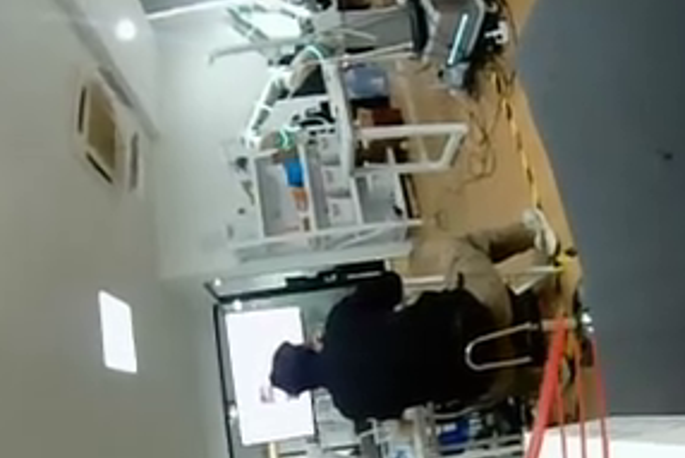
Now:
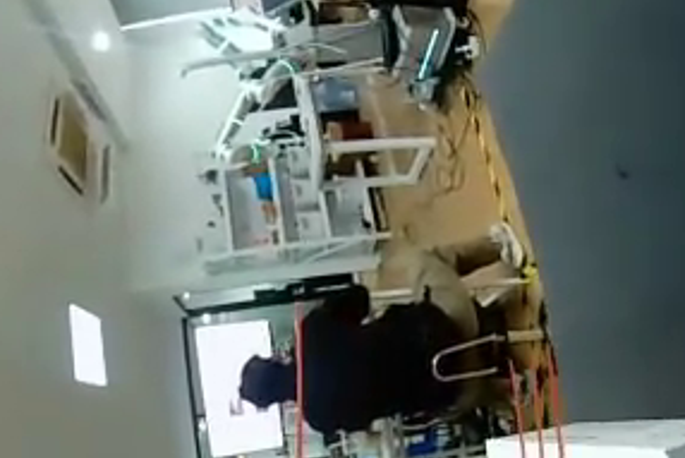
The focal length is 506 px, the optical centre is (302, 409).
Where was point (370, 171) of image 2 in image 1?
[401, 157]
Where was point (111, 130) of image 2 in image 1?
[139, 118]
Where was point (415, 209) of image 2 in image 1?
[447, 196]
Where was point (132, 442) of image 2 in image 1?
[163, 429]
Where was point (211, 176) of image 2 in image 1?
[241, 163]
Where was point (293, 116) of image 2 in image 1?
[322, 102]
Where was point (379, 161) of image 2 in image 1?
[410, 148]
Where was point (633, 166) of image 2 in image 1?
[677, 148]
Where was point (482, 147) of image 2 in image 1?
[514, 133]
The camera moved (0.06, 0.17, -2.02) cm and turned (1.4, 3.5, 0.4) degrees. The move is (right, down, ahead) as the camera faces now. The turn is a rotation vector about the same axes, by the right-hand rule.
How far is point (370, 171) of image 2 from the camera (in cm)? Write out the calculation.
Same point in image 1: (401, 157)
Lens distortion: too large to triangulate
Estimated depth ≈ 442.1 cm
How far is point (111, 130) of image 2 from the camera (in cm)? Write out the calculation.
Same point in image 1: (139, 118)
Lens distortion: too large to triangulate
Estimated depth ≈ 423.1 cm
